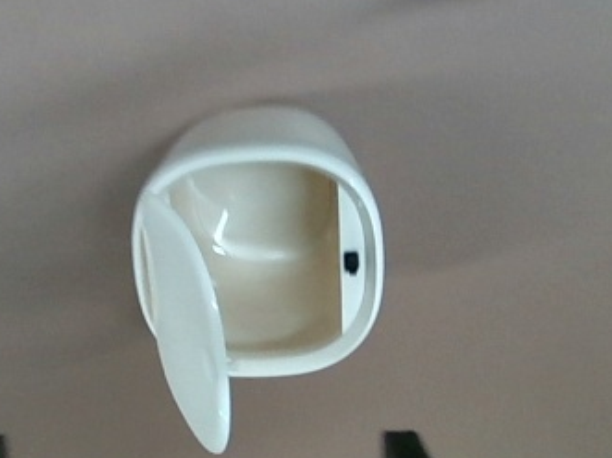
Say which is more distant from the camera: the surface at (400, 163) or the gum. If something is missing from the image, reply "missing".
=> missing
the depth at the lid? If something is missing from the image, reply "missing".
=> 38 cm
